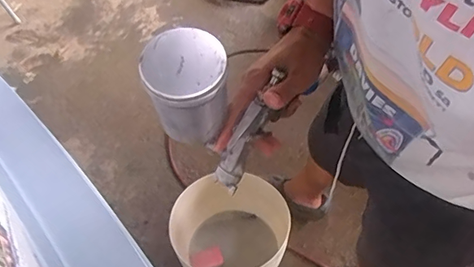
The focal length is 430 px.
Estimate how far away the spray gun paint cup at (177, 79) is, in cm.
42.1
